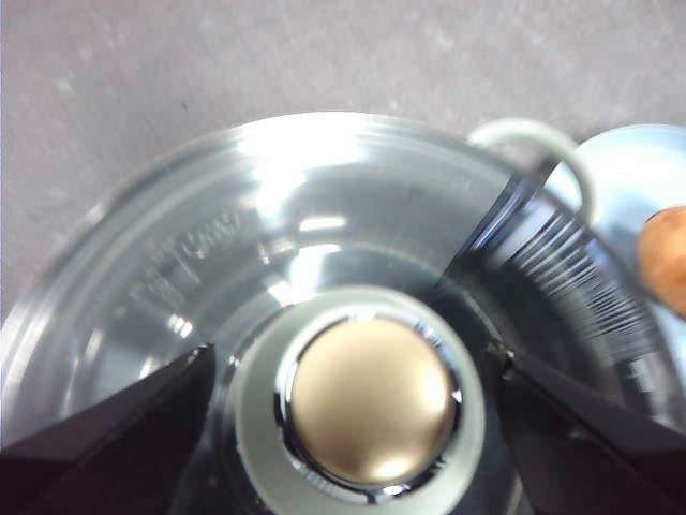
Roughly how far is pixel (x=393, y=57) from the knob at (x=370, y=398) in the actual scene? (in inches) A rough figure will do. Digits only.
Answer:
13
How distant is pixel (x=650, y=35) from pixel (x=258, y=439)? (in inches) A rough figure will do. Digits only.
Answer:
19
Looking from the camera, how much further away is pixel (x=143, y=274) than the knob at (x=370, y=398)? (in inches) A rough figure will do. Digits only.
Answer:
3
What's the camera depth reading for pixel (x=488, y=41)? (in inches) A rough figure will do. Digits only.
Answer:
16
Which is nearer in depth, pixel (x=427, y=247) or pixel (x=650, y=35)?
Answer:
pixel (x=427, y=247)
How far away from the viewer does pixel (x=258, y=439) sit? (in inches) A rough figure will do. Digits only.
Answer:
4
